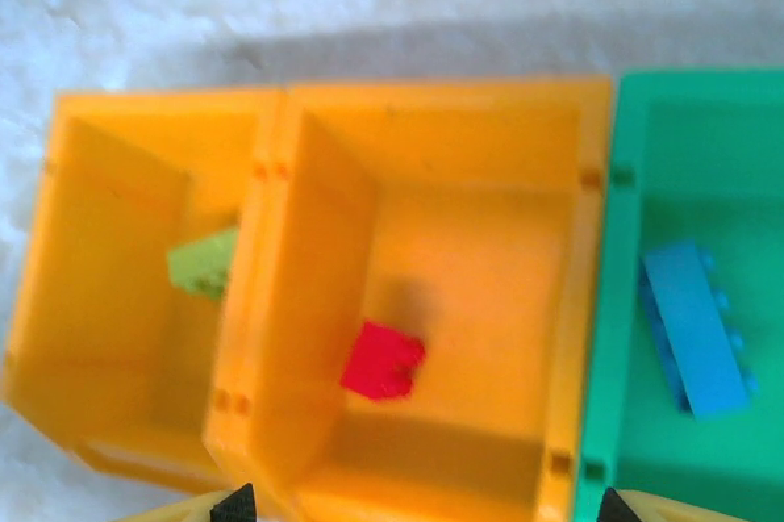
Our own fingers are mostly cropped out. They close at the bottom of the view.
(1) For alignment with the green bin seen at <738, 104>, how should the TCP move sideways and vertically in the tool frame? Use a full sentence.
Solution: Move 9 centimetres right and 6 centimetres up to align with the green bin.
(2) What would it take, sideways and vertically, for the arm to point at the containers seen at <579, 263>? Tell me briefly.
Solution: Translate 5 centimetres right and 2 centimetres up.
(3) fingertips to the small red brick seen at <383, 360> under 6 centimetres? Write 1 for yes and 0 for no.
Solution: 0
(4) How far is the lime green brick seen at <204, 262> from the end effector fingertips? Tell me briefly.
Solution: Around 20 centimetres to the lime green brick seen at <204, 262>.
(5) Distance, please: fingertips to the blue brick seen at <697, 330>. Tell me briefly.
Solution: About 14 centimetres.
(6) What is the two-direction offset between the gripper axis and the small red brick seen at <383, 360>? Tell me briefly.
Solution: Go 2 centimetres left and 4 centimetres down.
